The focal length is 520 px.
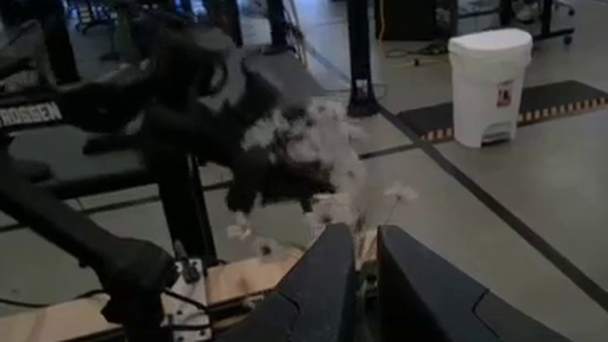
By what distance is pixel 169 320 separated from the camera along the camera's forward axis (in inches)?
29.22

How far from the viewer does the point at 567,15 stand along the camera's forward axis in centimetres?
498.3

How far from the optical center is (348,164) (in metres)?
0.51

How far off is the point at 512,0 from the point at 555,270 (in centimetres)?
331.6

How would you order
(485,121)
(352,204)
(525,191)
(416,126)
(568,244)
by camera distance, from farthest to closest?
(416,126), (485,121), (525,191), (568,244), (352,204)

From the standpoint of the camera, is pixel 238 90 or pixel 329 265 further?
pixel 238 90

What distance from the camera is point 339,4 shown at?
5.71 metres

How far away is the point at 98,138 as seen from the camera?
3.986 ft

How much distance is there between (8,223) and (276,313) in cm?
305.9

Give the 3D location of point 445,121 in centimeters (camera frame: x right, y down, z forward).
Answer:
(91.7, -32.4, 334.7)

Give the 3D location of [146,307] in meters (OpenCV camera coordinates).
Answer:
(-0.202, 0.175, 0.679)

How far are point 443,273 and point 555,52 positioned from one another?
481.2 centimetres

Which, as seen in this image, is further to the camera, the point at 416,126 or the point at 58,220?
the point at 416,126

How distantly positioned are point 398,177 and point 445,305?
276.7 cm

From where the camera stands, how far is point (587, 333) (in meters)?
1.73

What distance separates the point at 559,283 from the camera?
1.96 meters

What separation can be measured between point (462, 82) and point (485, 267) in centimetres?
120.7

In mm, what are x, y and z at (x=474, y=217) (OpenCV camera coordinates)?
(786, 213, 2387)

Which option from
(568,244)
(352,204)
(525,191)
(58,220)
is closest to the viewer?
(352,204)

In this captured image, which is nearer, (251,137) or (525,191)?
(251,137)

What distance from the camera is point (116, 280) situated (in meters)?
0.64

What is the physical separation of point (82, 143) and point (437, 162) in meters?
2.08

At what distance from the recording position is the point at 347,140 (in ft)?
1.77
